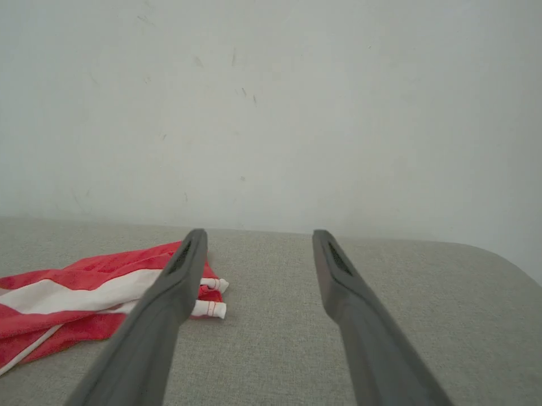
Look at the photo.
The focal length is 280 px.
- Judge whether the surface at <227, 263> lies more than 500 millimetres away from the camera.
- No
- Range to the surface at <269, 189>? Give it in mm. A rough figure will do.
- ~566 millimetres
- What's farther from the viewpoint: the surface at <353, 176> or the surface at <256, 383>?
- The surface at <353, 176>
- Which is more close to camera, the surface at <3, 127> or the surface at <308, 384>?
- The surface at <308, 384>
- From where this photo was taken, how far away is the surface at <539, 80>? Give it in mm. A rough figure will do.
- ~442 millimetres
